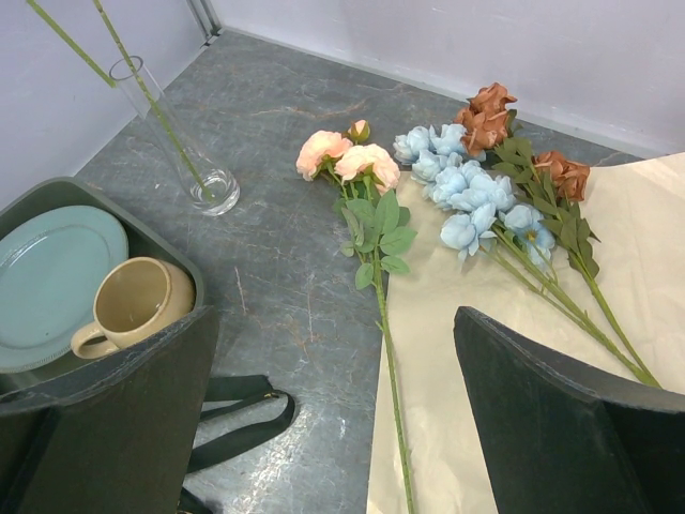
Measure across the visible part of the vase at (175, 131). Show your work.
True span ≈ 21.7 cm
Endpoints: (129, 59), (226, 211)
Span in pixels = √((226 - 129)² + (211 - 59)²) = 180 px
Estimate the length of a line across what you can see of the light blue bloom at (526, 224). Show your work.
True span ≈ 6.9 cm
Endpoints: (513, 207), (550, 257)
Span in pixels = √((550 - 513)² + (257 - 207)²) = 62 px
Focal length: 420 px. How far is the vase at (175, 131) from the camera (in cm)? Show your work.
Distance from the camera = focal length · true span / span in pixels = 420 · 21.7 / 180 = 50.6 cm
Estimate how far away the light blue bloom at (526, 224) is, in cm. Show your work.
Distance from the camera = focal length · true span / span in pixels = 420 · 6.9 / 62 = 46.7 cm
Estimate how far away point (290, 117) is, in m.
0.635
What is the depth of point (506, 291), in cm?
44.8
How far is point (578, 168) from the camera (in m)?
0.455
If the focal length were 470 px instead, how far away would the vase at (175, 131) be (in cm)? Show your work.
Distance from the camera = focal length · true span / span in pixels = 470 · 21.7 / 180 = 56.7 cm
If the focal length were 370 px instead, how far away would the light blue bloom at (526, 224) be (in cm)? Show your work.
Distance from the camera = focal length · true span / span in pixels = 370 · 6.9 / 62 = 41.2 cm
